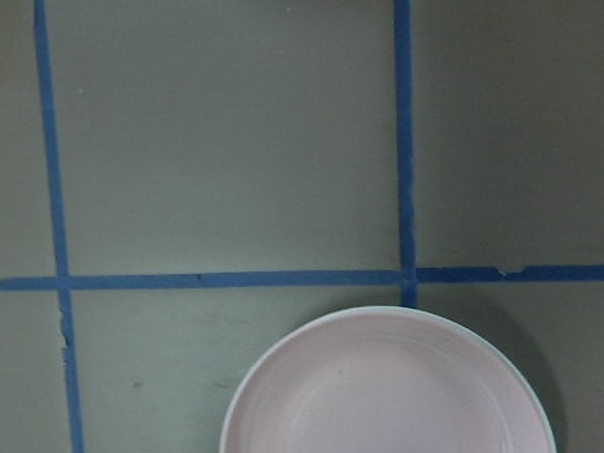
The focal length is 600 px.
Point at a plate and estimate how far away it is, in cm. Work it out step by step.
Pixel: (380, 431)
Endpoints: (222, 439), (553, 439)
Apparent span = 553 - 222 = 331 px
Actual span ≈ 20.4 cm
Depth = focal length * actual span / apparent span = 600 * 20.4 / 331 = 37.0 cm
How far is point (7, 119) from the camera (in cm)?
42.6
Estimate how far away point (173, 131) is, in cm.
40.5
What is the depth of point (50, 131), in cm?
42.1
